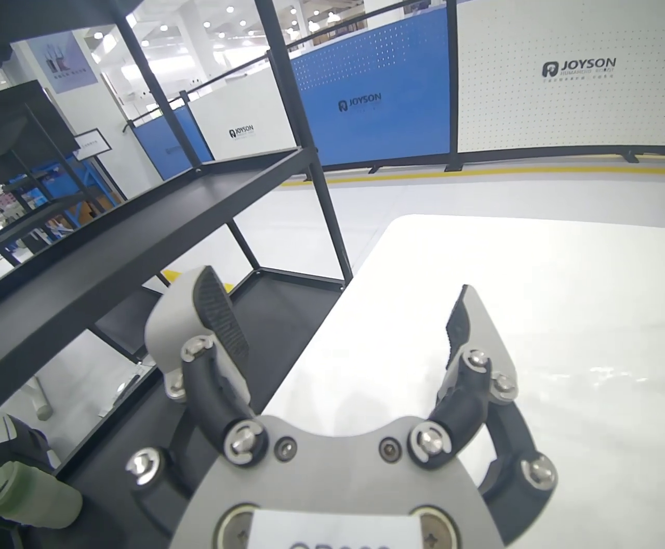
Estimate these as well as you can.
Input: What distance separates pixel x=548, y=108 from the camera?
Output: It's about 150.5 cm away.
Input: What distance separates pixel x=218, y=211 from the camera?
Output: It's about 30.5 cm away.
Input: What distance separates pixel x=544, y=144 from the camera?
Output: It's about 165.1 cm away.
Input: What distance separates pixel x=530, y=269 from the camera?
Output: It's about 24.7 cm away.
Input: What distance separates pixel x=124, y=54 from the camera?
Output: It's about 287.8 cm away.
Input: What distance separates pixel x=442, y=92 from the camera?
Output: It's about 170.1 cm away.
